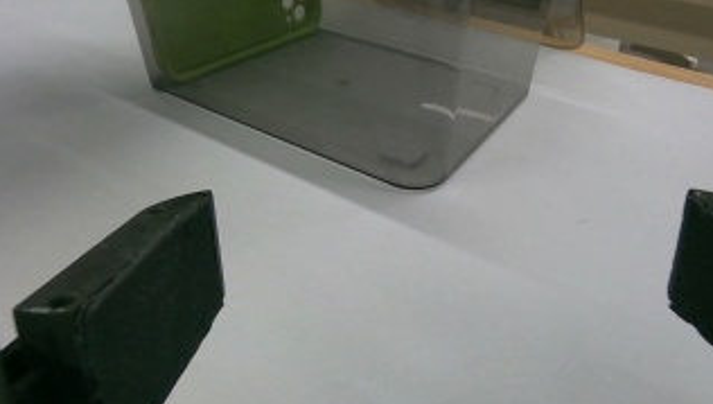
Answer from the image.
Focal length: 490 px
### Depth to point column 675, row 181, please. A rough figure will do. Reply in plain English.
The camera sees point column 675, row 181 at a depth of 25 centimeters.

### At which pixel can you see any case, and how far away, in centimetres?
column 229, row 7, 25 centimeters

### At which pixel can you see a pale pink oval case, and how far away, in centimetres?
I can't see the pale pink oval case here.

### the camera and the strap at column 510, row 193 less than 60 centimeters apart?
I can't see the strap here.

